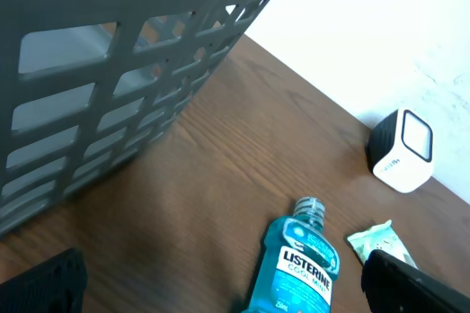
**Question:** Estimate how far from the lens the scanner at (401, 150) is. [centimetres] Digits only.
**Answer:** 44.9

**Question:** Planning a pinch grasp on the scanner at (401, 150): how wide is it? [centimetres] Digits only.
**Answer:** 13.0

